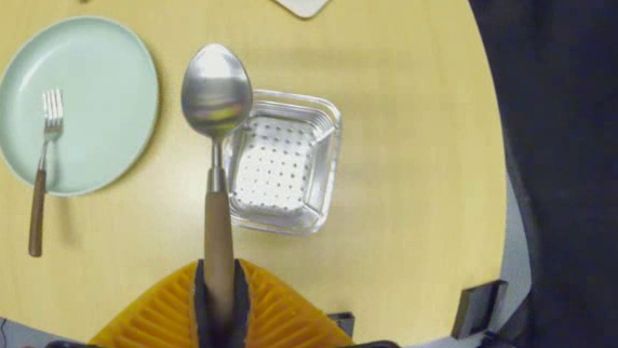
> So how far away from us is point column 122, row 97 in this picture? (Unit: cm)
29.8 cm
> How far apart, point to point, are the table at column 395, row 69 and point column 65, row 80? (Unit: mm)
352 mm
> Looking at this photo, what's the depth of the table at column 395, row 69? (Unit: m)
0.336 m
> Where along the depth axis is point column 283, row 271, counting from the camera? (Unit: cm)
31.5 cm
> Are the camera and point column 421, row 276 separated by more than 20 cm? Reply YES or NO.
YES
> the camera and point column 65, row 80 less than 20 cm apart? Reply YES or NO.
NO
